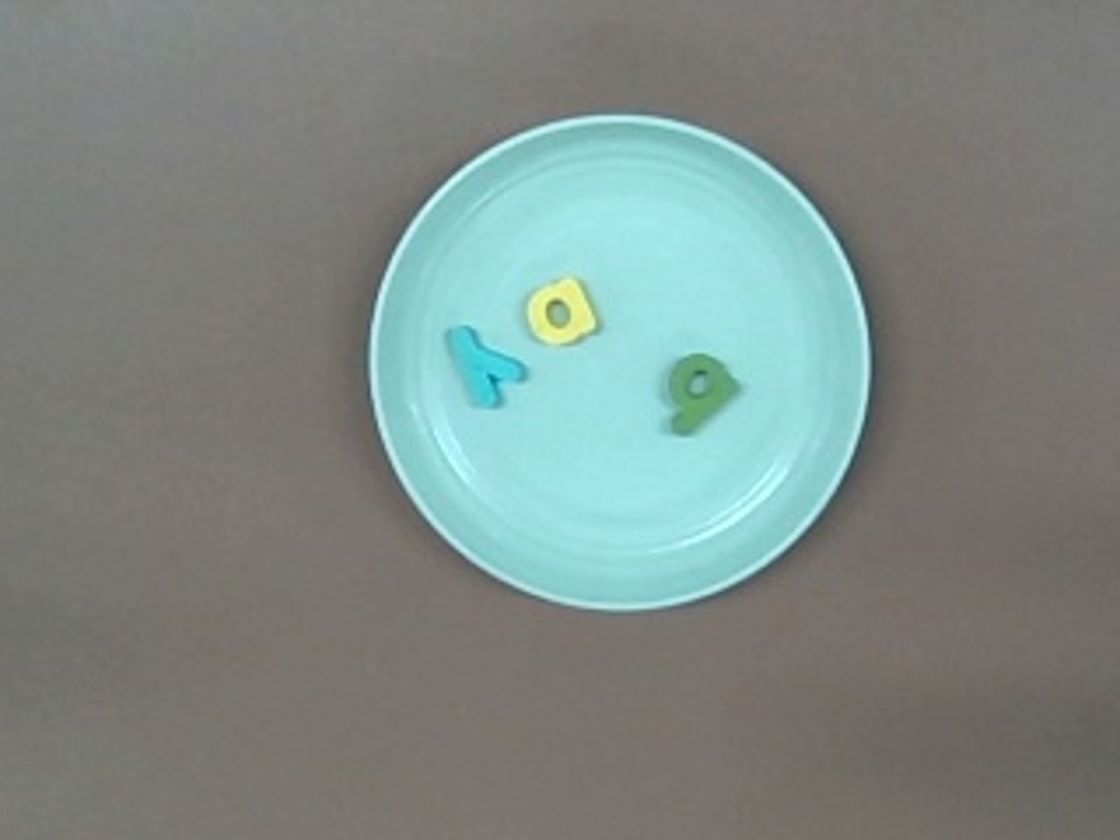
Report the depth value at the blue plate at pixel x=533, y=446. Roughly 57.0cm.
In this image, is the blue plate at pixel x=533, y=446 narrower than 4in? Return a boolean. False
